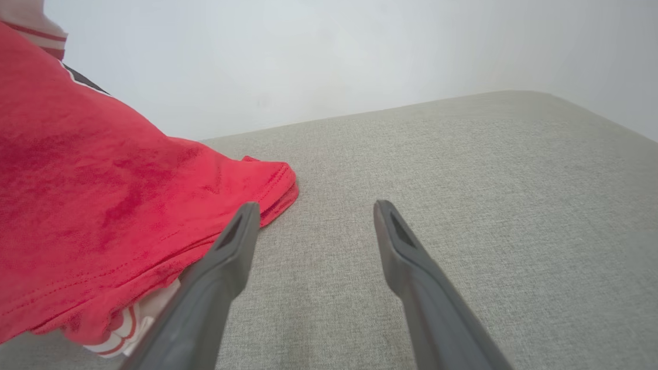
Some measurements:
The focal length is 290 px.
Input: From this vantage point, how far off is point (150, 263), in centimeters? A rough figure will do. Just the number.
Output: 17
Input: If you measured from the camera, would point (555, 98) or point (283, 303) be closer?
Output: point (283, 303)
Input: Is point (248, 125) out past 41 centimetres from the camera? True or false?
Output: True
